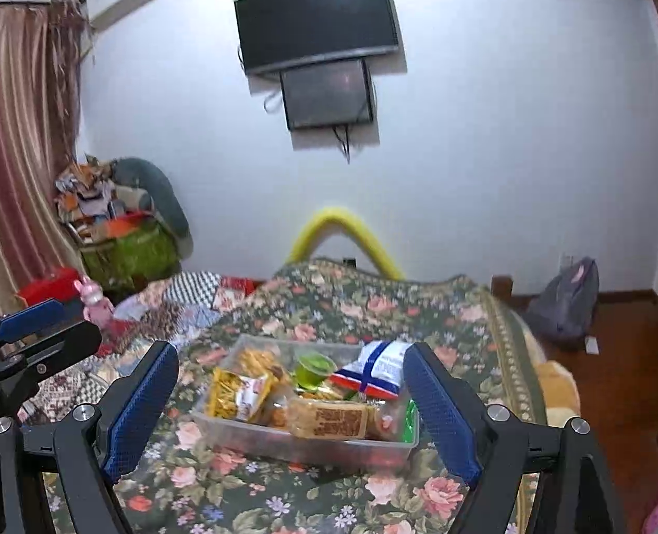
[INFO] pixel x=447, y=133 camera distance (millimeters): 1148
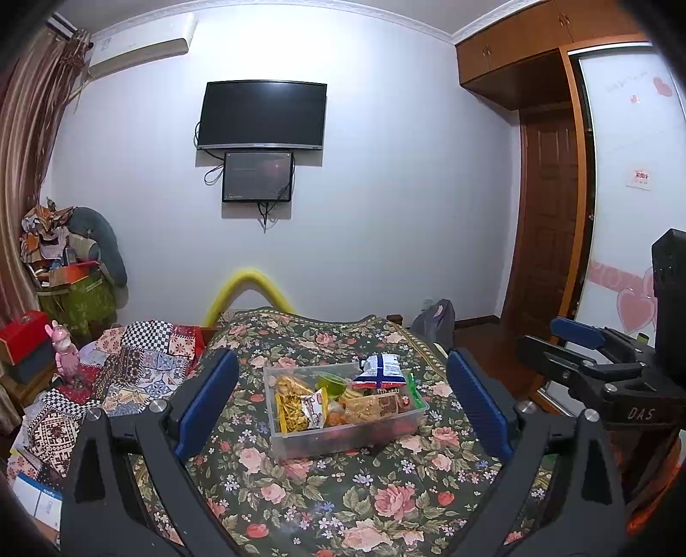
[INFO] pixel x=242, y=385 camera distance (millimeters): 494
